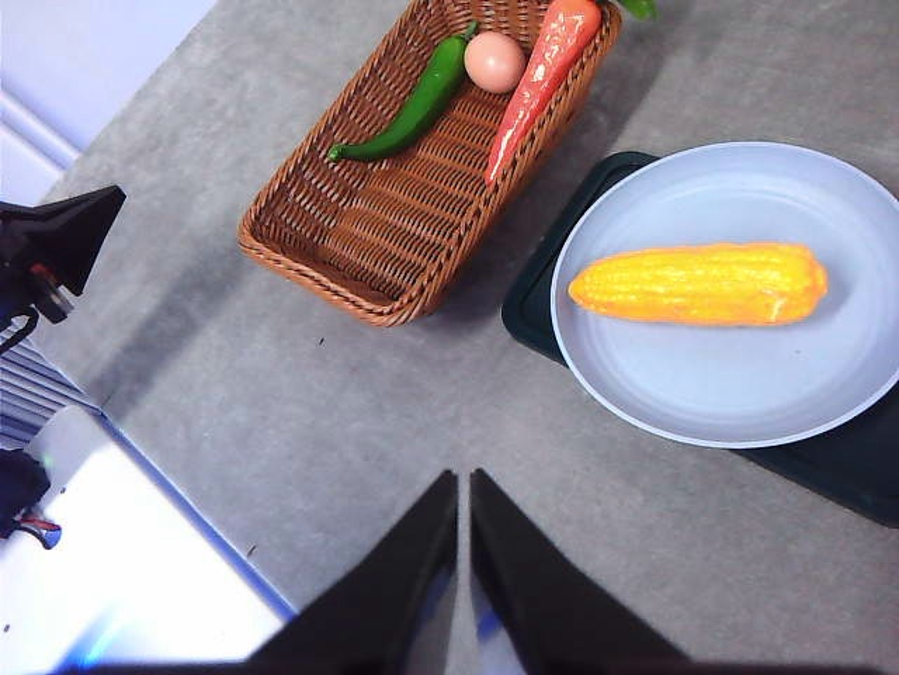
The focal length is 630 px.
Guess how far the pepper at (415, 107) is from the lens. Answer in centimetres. 51.7 cm
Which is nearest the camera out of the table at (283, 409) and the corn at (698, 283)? the corn
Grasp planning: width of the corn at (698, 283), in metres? 0.043 m
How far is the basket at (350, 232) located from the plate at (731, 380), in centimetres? 31.1 cm
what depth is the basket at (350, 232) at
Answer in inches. 20.4 in
